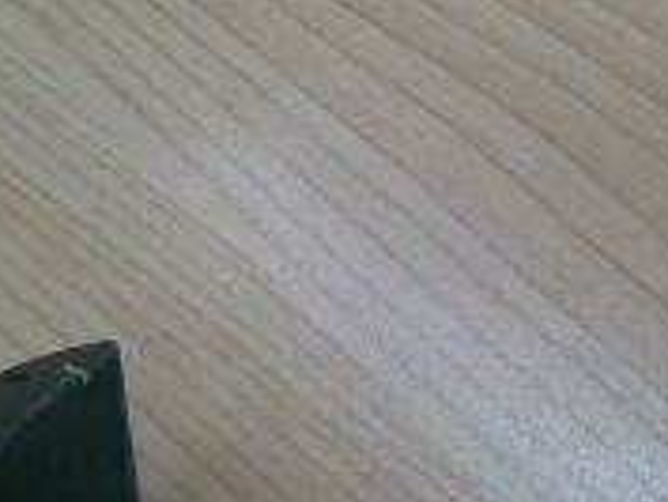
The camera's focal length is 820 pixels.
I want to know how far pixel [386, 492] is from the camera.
0.097 meters

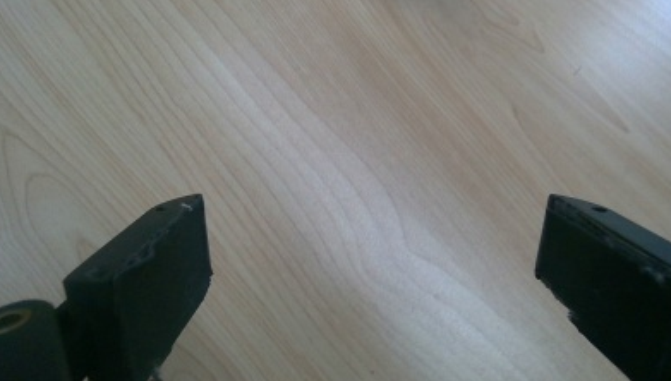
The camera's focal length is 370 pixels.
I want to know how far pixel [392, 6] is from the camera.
0.239 meters

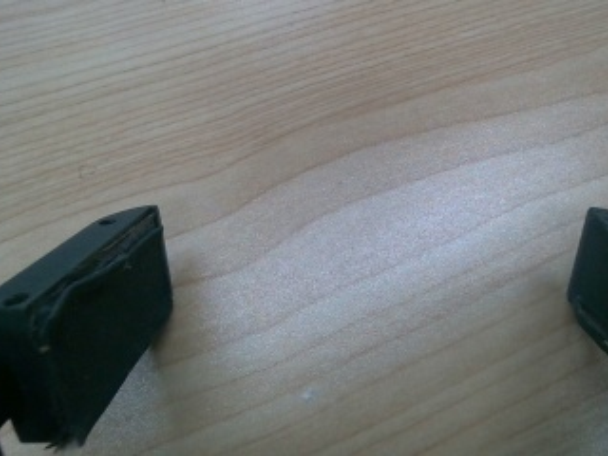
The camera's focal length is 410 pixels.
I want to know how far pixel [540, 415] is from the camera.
0.089 meters

